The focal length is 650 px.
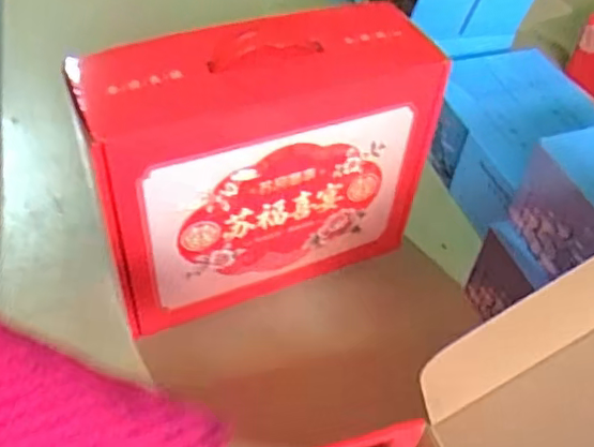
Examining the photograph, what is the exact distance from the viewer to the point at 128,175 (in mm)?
534

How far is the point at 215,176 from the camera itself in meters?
0.573

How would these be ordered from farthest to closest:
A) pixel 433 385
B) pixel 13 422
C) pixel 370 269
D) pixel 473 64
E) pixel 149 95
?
pixel 473 64
pixel 370 269
pixel 149 95
pixel 433 385
pixel 13 422

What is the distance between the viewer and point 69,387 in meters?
0.337

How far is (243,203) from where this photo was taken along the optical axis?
612mm

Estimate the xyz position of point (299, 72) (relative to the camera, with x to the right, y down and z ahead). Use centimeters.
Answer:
(0.2, -13.1, 56.3)

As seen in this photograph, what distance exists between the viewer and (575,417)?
483 mm

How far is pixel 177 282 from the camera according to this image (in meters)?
0.646

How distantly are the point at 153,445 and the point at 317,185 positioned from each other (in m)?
0.350

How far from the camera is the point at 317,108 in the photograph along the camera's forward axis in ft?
1.857

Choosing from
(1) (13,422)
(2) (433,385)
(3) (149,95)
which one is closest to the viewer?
(1) (13,422)

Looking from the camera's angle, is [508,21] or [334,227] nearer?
[334,227]

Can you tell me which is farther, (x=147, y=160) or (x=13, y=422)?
(x=147, y=160)

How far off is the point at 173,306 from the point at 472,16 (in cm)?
56.8

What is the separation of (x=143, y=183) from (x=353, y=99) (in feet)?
0.649

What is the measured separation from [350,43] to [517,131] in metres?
0.294

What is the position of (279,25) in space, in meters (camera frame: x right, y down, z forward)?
(-0.016, -0.183, 0.598)

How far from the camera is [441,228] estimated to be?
0.824 meters

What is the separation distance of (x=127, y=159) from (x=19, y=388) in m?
0.238

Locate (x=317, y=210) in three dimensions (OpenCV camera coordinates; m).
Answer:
(0.021, -0.013, 0.666)

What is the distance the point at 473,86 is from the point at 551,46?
43.8 centimetres

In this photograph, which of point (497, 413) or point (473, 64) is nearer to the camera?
point (497, 413)

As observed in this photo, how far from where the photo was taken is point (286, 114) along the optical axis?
1.818 ft
